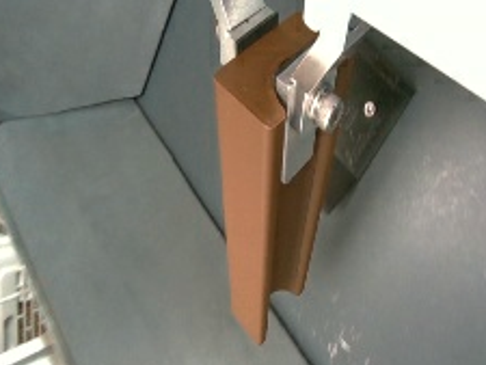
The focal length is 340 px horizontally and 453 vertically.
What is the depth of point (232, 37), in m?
0.123
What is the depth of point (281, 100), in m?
0.115
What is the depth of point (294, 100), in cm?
10.9
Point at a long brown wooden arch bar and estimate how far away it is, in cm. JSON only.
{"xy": [271, 223], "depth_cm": 14.1}
